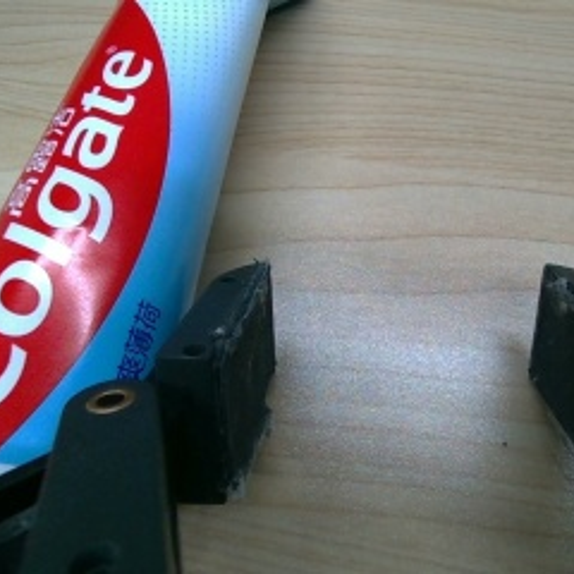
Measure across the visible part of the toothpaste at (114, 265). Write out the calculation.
Physical size: about 3.4 cm
Edges: (4, 204), (186, 305)
Apparent size = sqrt((186 - 4)^2 + (305 - 204)^2) = 208 px
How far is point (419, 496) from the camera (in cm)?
9.7
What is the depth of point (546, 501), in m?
0.097
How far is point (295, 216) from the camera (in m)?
0.128
